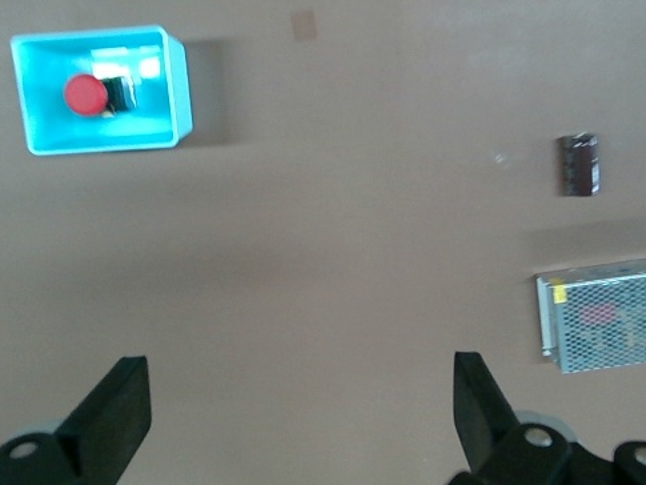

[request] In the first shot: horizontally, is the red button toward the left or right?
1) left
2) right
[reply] 1) left
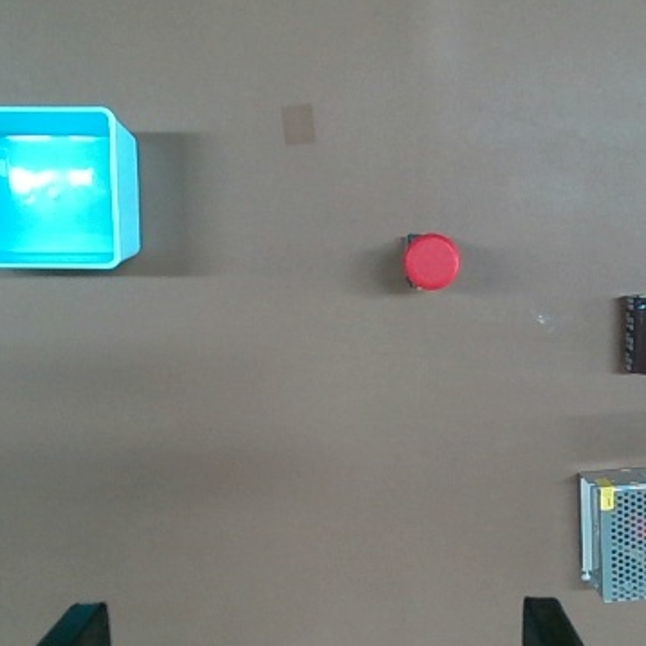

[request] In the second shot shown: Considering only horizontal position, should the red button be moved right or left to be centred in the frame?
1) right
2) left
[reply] 2) left
